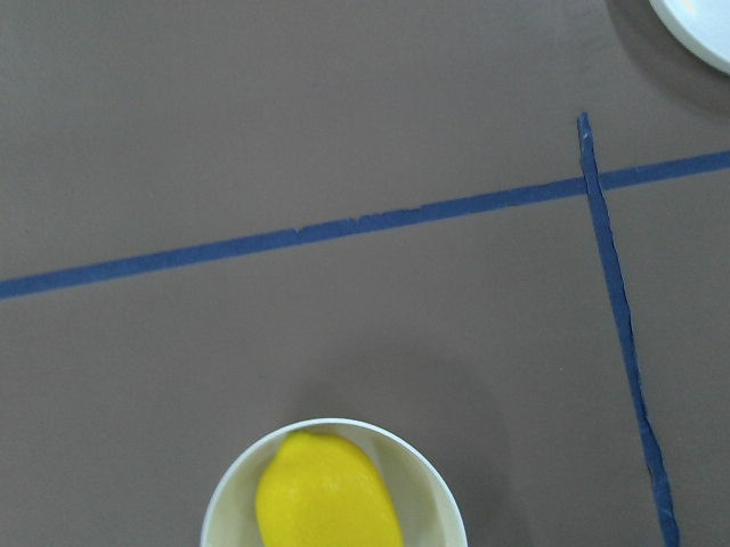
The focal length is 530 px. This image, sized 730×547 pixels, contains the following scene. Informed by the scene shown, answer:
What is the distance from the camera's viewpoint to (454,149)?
0.964ft

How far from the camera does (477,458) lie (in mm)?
281

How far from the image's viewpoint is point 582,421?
282mm

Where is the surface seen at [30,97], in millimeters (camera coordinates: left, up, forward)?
(187, 100, 295)

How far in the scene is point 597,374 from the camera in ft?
0.931

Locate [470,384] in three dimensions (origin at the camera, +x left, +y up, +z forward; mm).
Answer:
(-56, -58, 284)

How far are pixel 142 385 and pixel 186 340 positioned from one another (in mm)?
34

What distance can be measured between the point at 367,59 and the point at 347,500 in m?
0.230

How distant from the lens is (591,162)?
0.961 ft

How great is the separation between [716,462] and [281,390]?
0.235m

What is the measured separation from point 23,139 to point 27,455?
0.172 m

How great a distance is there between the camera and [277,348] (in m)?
0.286

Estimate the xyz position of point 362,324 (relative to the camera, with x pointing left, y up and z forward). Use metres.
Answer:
(0.002, -0.026, 0.286)

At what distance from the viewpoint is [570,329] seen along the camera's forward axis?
0.286 m

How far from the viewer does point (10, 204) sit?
29.1 cm

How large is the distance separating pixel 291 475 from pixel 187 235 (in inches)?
5.48

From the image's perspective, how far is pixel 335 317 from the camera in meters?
0.287

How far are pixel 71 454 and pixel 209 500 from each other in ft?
0.255
